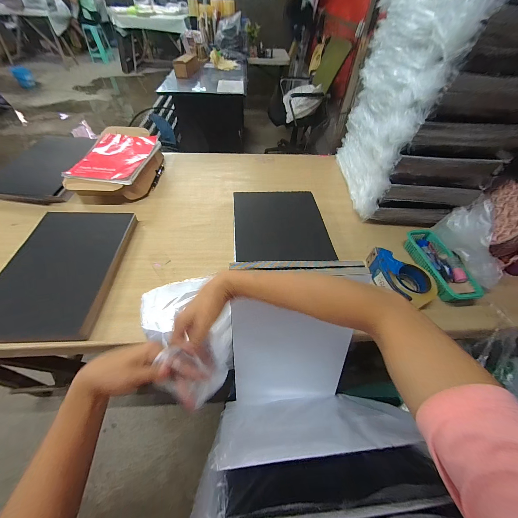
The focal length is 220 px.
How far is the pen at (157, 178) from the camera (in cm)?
85.9
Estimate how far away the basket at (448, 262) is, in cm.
59.5
